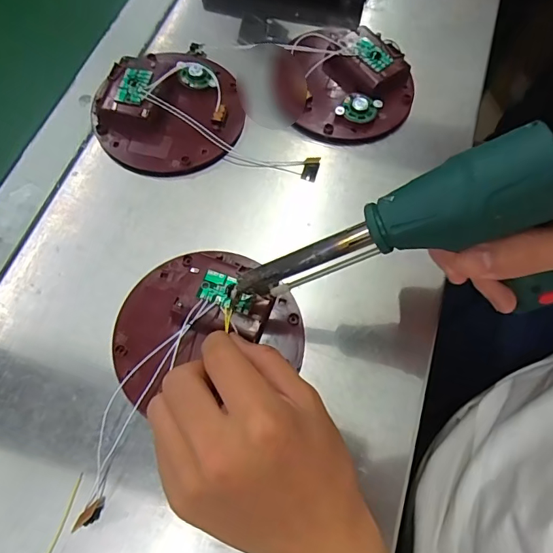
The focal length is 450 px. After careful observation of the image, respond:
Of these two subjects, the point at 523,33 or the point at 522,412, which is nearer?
the point at 522,412

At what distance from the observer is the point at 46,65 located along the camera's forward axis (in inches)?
28.31

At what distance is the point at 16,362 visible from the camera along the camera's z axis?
11.43 inches

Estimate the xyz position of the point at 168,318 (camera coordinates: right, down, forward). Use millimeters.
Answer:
(-71, 28, 297)

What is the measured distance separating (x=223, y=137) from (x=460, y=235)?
0.220 metres

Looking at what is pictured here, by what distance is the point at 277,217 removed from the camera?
34.8 cm

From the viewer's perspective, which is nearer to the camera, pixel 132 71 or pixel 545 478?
pixel 545 478

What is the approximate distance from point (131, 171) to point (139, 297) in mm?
110

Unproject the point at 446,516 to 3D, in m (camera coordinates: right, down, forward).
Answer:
(0.125, 0.177, 0.333)

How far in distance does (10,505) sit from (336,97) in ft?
1.339

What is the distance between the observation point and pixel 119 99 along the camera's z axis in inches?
13.96

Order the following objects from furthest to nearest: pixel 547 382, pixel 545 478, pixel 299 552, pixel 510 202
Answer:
pixel 547 382 → pixel 545 478 → pixel 299 552 → pixel 510 202

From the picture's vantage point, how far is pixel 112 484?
0.892 ft

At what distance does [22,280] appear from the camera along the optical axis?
12.40 inches

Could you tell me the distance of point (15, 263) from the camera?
0.320 metres

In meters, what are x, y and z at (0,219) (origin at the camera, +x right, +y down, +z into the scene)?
(-0.201, -0.042, 0.329)

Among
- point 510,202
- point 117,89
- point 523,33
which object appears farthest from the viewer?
point 523,33

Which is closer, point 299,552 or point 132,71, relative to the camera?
point 299,552

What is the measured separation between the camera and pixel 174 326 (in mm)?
292

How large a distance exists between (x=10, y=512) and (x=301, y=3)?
1.604 feet

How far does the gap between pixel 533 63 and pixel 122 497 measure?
1.515 metres

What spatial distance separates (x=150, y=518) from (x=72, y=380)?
0.320 ft

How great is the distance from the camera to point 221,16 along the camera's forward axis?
478 mm
